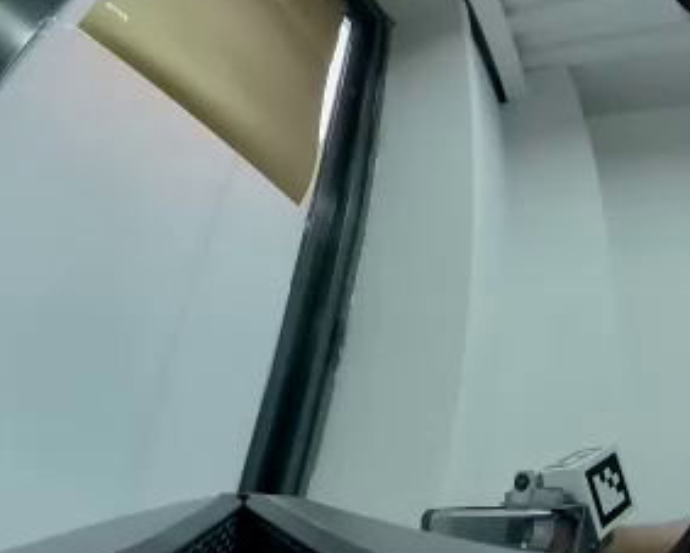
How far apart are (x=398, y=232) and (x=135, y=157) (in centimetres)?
58.7

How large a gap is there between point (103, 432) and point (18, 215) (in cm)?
33.9

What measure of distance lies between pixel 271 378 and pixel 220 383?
13.3 centimetres

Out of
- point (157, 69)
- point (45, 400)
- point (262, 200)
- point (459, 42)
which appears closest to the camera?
point (45, 400)

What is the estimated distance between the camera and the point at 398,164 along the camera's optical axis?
0.959 meters

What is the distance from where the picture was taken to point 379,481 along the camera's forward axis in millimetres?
673

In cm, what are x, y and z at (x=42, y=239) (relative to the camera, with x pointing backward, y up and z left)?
(-38.1, 6.2, 39.0)

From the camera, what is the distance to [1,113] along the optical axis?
33.3 cm

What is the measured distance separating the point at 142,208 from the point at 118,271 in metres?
0.110

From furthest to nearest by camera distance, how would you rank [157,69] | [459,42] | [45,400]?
[459,42]
[157,69]
[45,400]

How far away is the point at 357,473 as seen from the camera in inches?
27.20

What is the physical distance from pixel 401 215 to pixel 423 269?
0.489 ft

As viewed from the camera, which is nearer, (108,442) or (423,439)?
(108,442)

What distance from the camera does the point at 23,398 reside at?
339 millimetres

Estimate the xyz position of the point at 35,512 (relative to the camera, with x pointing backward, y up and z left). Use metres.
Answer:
(-0.324, -0.330, 0.414)

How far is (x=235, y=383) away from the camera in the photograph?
2.118 ft

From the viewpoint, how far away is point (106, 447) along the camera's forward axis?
0.430 meters

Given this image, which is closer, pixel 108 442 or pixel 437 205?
pixel 108 442

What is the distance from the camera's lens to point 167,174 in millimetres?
555

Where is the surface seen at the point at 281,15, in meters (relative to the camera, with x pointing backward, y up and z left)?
(-0.791, 0.619, 0.114)

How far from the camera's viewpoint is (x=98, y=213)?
1.482 ft

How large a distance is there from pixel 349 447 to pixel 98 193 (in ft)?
2.170

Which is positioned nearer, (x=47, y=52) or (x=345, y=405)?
(x=47, y=52)
